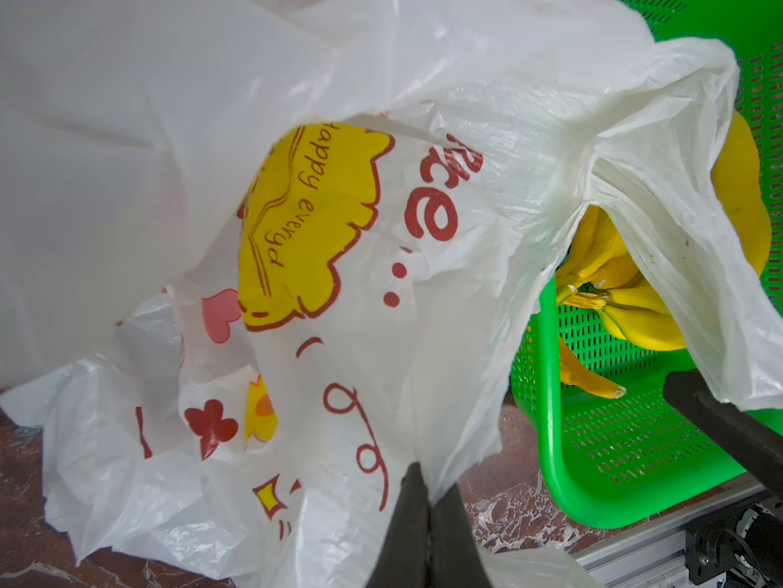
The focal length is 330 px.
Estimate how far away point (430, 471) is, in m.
0.086
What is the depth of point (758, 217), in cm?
24.5
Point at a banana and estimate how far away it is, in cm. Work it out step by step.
Location: (652, 329)
Opposite edges: (638, 345), (647, 309)
Span in the image = √((647 − 638)² + (345 − 309)²) = 37 px
Real span ≈ 2.8 cm
Depth = focal length × real span / span in the image = 330 × 2.8 / 37 = 25.0 cm
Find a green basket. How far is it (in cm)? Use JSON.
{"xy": [625, 458], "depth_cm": 25.8}
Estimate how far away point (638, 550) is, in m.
0.367
